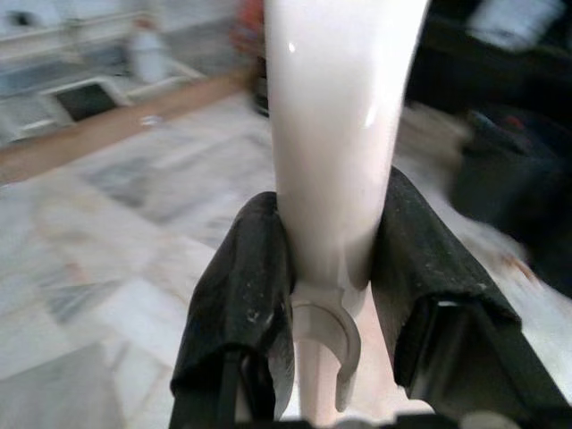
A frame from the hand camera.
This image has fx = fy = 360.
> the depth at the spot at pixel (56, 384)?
78.6 cm
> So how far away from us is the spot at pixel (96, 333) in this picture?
83.4 cm
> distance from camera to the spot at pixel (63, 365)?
80.1 cm
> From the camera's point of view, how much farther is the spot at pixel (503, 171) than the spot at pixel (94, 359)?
16.7 cm
